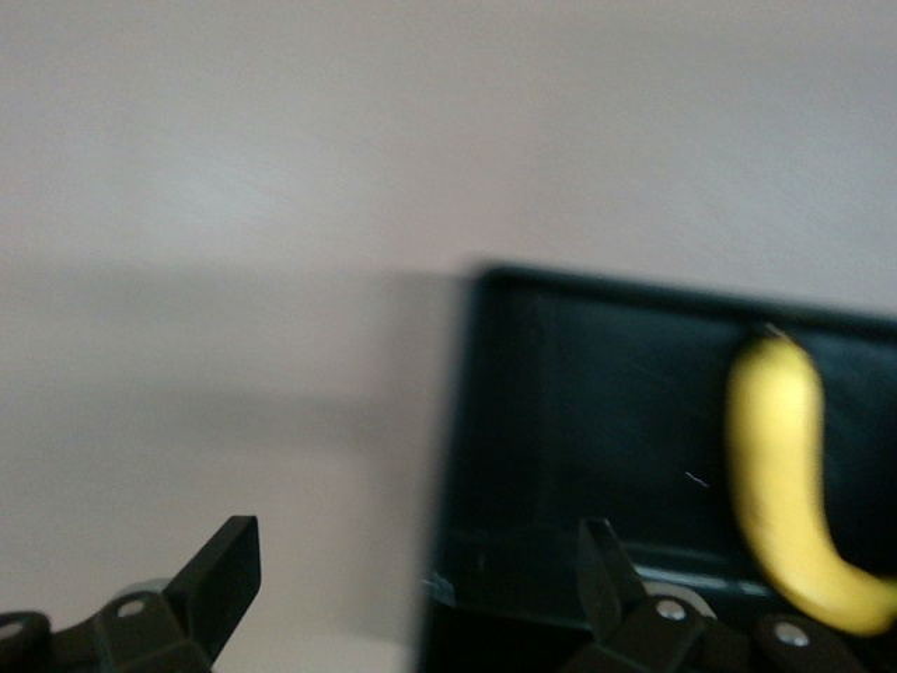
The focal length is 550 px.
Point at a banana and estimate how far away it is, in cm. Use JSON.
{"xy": [774, 405], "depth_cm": 29.0}
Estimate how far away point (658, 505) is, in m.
0.339
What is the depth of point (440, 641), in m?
0.359
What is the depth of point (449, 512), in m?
0.350
